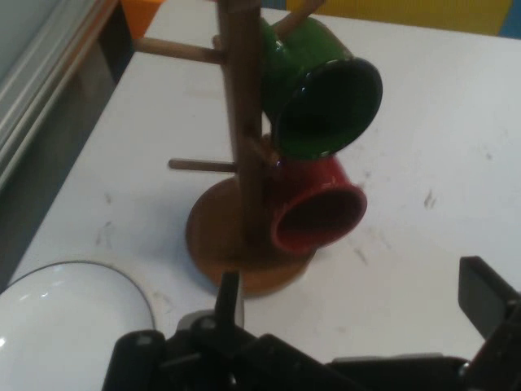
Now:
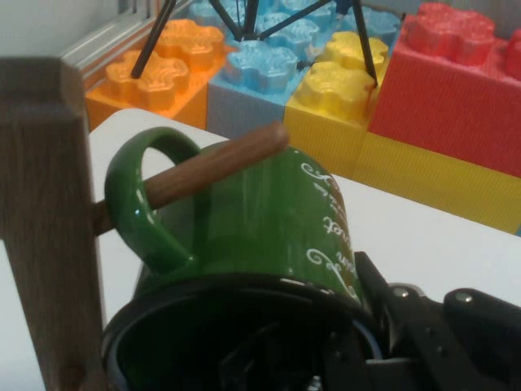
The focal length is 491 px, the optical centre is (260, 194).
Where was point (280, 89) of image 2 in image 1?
out of view
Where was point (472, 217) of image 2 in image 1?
[460, 28]
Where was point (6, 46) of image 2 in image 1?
out of view
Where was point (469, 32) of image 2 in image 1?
out of view
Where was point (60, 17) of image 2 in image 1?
out of view
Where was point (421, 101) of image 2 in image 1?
out of view
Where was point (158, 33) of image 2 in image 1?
out of view
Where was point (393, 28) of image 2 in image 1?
out of view
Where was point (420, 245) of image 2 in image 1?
[417, 51]
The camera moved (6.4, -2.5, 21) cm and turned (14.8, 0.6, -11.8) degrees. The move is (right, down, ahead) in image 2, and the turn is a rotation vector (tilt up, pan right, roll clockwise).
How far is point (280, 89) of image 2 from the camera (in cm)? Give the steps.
Match in image 1: out of view, so can't triangulate
Estimated depth ≈ 90.3 cm
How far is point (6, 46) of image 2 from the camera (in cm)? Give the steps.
Match in image 1: out of view, so can't triangulate
Estimated depth ≈ 71.5 cm
